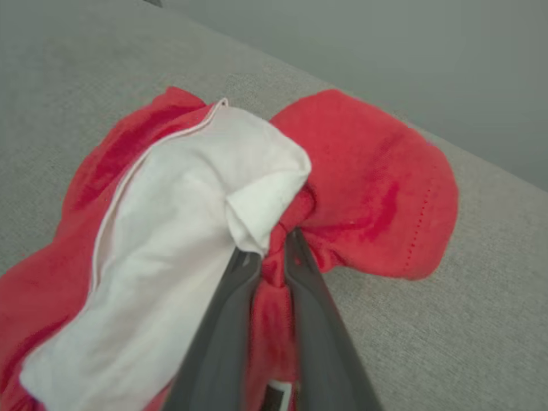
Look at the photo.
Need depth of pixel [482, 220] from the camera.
Approximately 21.3cm.
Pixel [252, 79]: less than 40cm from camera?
Yes.
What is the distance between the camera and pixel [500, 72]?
Approximately 33.1cm.
